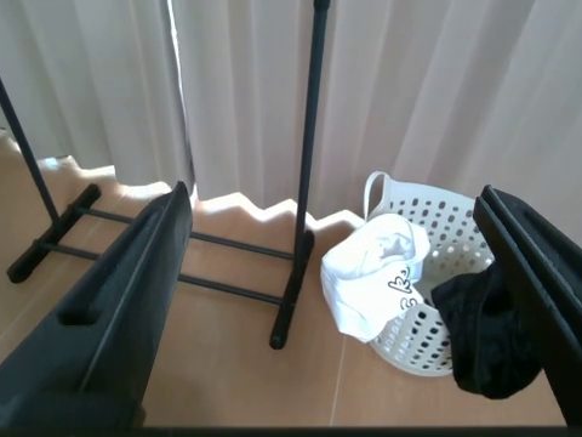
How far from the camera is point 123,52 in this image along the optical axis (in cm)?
106.5

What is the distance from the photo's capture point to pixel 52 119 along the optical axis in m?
1.330

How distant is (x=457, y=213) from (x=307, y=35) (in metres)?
0.580

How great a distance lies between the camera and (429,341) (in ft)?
2.630

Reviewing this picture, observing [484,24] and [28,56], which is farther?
[28,56]

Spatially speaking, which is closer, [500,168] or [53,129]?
[500,168]

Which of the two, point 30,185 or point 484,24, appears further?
point 30,185

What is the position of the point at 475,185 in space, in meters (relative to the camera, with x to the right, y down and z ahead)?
(0.515, -0.093, 1.080)

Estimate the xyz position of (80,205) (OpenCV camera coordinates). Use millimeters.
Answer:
(-677, -41, 1293)

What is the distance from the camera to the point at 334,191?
1230 mm

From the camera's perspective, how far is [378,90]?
0.984m

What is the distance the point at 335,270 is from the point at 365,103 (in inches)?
18.76

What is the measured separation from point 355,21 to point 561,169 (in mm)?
655

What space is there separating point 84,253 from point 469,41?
1.143m

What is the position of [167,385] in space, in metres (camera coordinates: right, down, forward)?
(-0.285, 0.387, 0.923)

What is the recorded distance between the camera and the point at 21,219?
1.274 metres

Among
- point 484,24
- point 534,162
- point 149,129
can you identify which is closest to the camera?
point 484,24

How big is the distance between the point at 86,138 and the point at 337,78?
0.867 m

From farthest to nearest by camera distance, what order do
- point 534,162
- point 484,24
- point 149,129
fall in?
point 149,129, point 534,162, point 484,24

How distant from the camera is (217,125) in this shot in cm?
116.2

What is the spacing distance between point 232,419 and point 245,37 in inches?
35.00

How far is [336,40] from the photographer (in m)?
0.898

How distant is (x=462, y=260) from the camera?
1.073 meters
